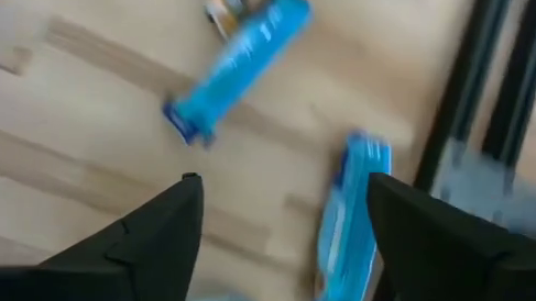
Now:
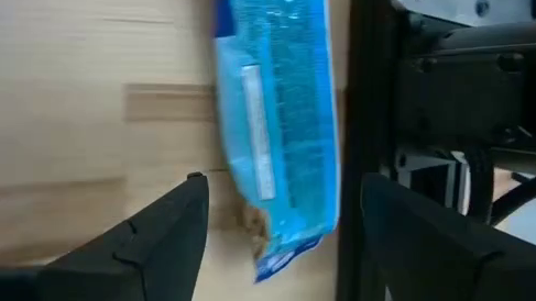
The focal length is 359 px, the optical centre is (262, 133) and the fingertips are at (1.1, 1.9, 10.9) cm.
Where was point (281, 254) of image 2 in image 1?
out of view
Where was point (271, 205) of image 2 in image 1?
[333, 277]
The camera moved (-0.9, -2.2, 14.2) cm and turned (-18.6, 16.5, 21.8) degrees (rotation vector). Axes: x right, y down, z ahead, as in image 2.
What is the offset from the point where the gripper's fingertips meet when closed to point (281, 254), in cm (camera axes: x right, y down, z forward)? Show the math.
In image 1: out of view, so can't triangulate
Depth ~ 13.1 cm
Right of the camera = (x - centre x) * depth / focal length = (281 - 262) * 13.1 / 359 = 0.7 cm
Down from the camera = (y - centre y) * depth / focal length = (254 - 133) * 13.1 / 359 = 4.4 cm
From the fingertips = (right, down, depth) - fingertips = (0.7, 4.4, 13.1) - (1.1, 1.9, 10.9) = (-0.4, 2.5, 2.2) cm
Between the fingers? no
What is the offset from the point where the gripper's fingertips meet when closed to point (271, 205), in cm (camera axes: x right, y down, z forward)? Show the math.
In image 1: (333, 277)
Lens distortion: small
Corrected for the turn = (333, 277) rotated by (18.6, -16.5, -21.8) degrees = (252, 139)
Parallax in y = 139 - 205 = -66 px
Pixels from centre = 139 - 133 = 6 px
Depth = (focal length * move down - pixels from centre * move ahead) / parallax = (359 * (-2.2) - 6 * 14.2) / (-66) = (-789.8 - 85.2) / (-66) = -875 / (-66) = 13.3 cm
Right of the camera = (x - centre x) * depth / focal length = (271 - 262) * 13.3 / 359 = 0.3 cm
Down from the camera = (y - centre y) * depth / focal length = (205 - 133) * 13.3 / 359 = 2.7 cm
From the fingertips = (right, down, depth) - fingertips = (0.3, 2.7, 13.3) - (1.1, 1.9, 10.9) = (-0.8, 0.8, 2.4) cm
Between the fingers? no
